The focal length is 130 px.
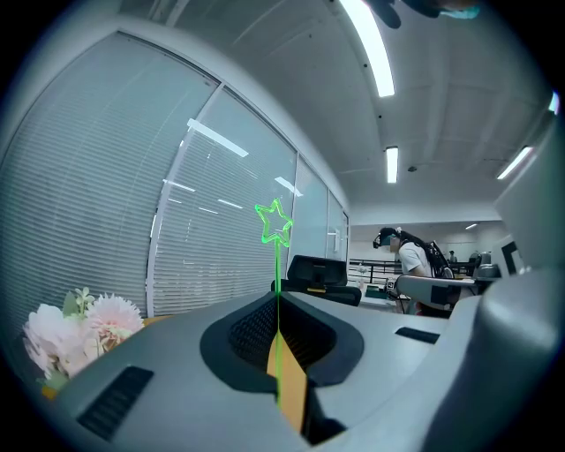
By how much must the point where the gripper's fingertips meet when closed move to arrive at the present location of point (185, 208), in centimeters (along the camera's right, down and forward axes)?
(-53.5, -15.1, 52.9)

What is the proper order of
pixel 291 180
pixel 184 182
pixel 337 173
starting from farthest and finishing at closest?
1. pixel 337 173
2. pixel 291 180
3. pixel 184 182

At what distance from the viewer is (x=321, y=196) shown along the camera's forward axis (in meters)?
2.160

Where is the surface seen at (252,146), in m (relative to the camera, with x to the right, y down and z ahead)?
(-0.242, -0.682, 1.016)

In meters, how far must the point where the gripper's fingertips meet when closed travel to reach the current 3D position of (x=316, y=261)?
0.598

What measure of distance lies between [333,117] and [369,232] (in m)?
3.970

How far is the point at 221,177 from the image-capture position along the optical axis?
2.642 feet

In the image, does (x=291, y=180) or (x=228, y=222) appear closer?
(x=228, y=222)

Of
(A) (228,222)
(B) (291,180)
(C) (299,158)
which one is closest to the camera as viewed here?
(A) (228,222)

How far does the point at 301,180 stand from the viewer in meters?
1.628

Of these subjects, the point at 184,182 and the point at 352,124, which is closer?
the point at 184,182

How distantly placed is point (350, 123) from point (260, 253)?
2872 millimetres

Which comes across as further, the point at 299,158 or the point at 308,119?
the point at 308,119

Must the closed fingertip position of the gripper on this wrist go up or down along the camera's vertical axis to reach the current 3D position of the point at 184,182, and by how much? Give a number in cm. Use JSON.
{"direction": "up", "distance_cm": 30.0}

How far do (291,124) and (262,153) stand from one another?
2.863ft

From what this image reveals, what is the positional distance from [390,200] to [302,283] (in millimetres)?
4514

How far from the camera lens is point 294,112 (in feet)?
5.301

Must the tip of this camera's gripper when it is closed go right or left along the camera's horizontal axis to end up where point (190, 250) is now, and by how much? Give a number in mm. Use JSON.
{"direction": "left", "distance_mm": 515}

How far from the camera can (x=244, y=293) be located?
35.96 inches

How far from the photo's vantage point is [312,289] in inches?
25.91

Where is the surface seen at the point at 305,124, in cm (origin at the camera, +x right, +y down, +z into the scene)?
(38.2, -166.0, 185.0)

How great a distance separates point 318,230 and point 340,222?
1.447 meters

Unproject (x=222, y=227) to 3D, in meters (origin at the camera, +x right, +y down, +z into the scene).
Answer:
(-0.378, 0.006, 0.817)

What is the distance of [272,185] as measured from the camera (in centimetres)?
119.6

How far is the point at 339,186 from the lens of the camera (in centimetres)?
312.6

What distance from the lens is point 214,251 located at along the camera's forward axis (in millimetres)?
761

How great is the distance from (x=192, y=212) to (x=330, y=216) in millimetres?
2334
